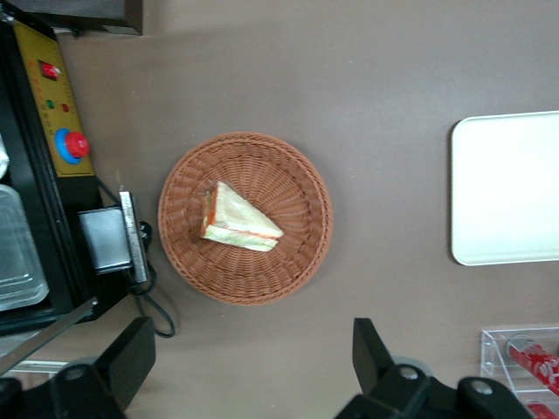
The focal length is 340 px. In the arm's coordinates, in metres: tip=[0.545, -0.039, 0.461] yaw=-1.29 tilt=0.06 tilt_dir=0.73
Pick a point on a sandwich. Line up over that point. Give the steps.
Sandwich: at (238, 223)
Going straight down, the gripper lands at: (280, 216)
Offset right in the image: about -0.061 m
Offset up in the image: about 0.001 m
Image right, in the arm's axes = (cos(yaw), sin(yaw)) = (cos(-1.29), sin(-1.29)) = (0.277, -0.961)
Image up, in the arm's axes = (-sin(yaw), cos(yaw)) = (0.961, 0.277)
Move = offset right * image right + offset up * image up = -0.061 * (0.277, -0.961) + 0.001 * (0.961, 0.277) = (-0.016, 0.059) m
New position = tip + move = (0.545, -0.039) + (-0.016, 0.059) = (0.529, 0.020) m
Length of the move = sqrt((-0.016)^2 + 0.059^2) = 0.061 m
Lined up before the move (within 0.02 m)? 0.061 >= 0.02, so no
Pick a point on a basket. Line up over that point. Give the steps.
Basket: at (293, 179)
Going straight down, the gripper lands at: (280, 216)
Offset right in the image: about 0.023 m
Offset up in the image: about 0.065 m
Image right, in the arm's axes = (cos(yaw), sin(yaw)) = (cos(-1.29), sin(-1.29)) = (0.277, -0.961)
Image up, in the arm's axes = (-sin(yaw), cos(yaw)) = (0.961, 0.277)
Move = offset right * image right + offset up * image up = 0.023 * (0.277, -0.961) + 0.065 * (0.961, 0.277) = (0.069, -0.004) m
New position = tip + move = (0.545, -0.039) + (0.069, -0.004) = (0.614, -0.043) m
Length of the move = sqrt(0.069^2 + (-0.004)^2) = 0.069 m
Lined up before the move (within 0.02 m)? 0.069 >= 0.02, so no
